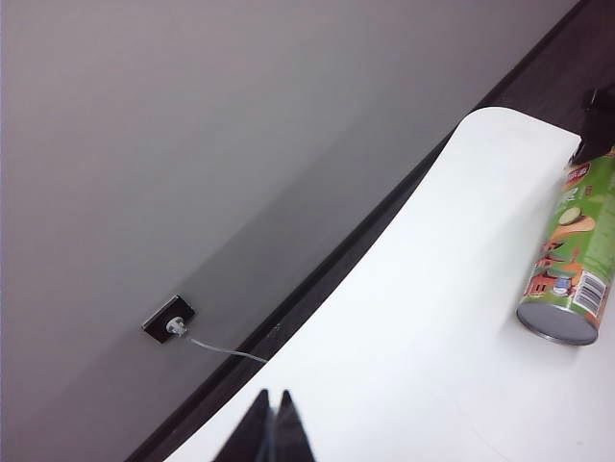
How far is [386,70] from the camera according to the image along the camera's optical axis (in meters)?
0.942

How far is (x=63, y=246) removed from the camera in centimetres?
61.9

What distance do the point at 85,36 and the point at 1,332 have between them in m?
0.423

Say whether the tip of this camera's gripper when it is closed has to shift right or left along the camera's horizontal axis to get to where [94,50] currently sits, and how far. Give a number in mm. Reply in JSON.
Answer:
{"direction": "left", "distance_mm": 250}

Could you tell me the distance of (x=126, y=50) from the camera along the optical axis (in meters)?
0.540

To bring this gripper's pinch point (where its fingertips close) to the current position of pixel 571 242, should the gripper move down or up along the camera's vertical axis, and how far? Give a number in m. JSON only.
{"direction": "up", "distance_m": 0.029}

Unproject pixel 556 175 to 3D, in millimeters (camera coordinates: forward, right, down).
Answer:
(521, 286, -67)

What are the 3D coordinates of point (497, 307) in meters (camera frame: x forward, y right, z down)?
(0.448, 0.186, 0.077)

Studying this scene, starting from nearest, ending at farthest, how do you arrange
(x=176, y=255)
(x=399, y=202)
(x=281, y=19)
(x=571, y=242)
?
1. (x=571, y=242)
2. (x=281, y=19)
3. (x=176, y=255)
4. (x=399, y=202)

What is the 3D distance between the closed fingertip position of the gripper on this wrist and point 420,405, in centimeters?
35.8

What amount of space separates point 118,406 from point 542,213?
2.790 feet

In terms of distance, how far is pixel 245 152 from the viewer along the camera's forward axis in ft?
2.548

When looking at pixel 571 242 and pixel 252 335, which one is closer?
pixel 571 242

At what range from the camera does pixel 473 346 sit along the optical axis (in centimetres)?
43.2

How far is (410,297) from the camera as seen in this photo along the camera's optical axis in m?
0.470

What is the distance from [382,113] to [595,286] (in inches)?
28.44

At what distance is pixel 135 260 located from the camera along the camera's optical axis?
0.726 metres

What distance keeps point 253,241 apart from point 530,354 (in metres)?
0.615

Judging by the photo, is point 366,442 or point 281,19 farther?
point 281,19

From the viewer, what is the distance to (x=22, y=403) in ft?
2.317

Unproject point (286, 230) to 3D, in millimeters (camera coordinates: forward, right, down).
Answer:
(990, -66, -4)

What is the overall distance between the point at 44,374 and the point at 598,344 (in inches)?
30.56

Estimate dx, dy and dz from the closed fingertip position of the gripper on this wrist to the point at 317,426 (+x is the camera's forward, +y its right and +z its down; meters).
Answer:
(0.322, 0.011, 0.147)

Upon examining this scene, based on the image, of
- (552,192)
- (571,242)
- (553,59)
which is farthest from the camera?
(553,59)

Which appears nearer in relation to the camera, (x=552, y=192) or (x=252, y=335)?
(x=552, y=192)

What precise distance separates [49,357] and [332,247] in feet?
2.286

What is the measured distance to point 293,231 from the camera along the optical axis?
3.319ft
